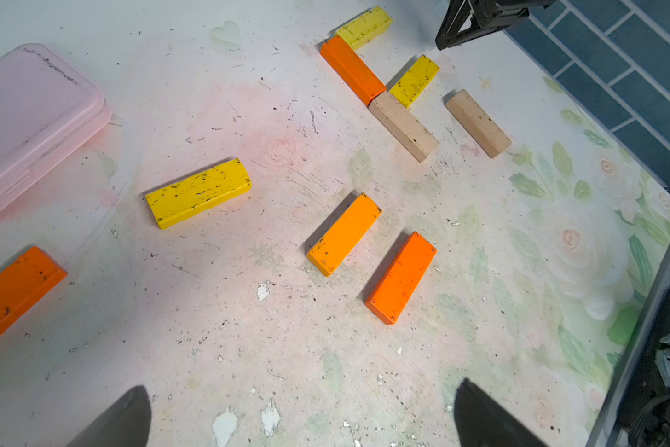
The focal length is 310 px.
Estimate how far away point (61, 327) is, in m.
0.23
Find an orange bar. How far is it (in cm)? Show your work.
Location: (337, 52)
Edge pixels: (327, 41), (376, 96)
Size in the image = sqrt((376 - 327)**2 + (96 - 41)**2) = 74 px
True size ~ 8.6 cm
Distance from the camera = focal length * true size / size in the image = 310 * 8.6 / 74 = 36.0 cm
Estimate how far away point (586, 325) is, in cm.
34.2
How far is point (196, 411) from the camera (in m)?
0.23
